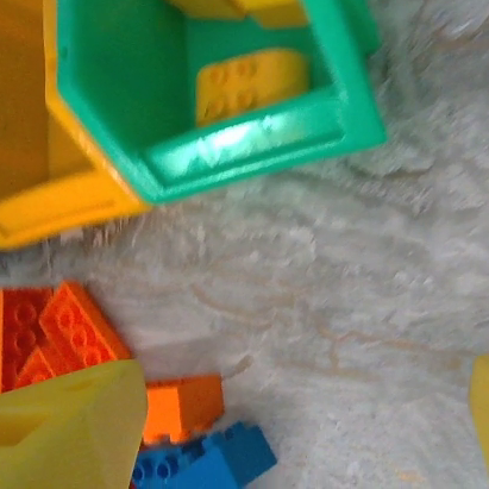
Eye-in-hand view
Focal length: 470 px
**Question:** To move the green bin near (132,55) to the centre of the picture, should it be slid left or right?
**Answer:** Right.

**Question:** To keep a napkin apart from the yellow-orange bin near (11,164), which side of the photo, left or right, should it be placed on?
**Answer:** Right.

**Question:** To move the yellow-orange bin near (11,164) toward the middle of the image, do I slide it left or right?
**Answer:** Right.

